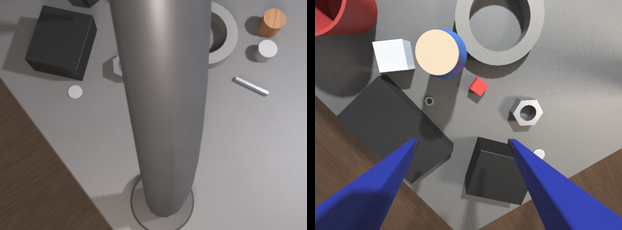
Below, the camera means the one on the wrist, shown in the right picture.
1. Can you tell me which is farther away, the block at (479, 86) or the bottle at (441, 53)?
Looks like the block.
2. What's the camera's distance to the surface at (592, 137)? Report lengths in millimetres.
Estimated at 295 millimetres.
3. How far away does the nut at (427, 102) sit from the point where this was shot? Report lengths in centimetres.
26.4 centimetres.
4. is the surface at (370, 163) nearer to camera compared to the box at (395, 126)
No.
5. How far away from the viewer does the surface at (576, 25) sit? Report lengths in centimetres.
That's 24.2 centimetres.
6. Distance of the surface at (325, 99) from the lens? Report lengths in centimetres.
I'd say 26.2 centimetres.
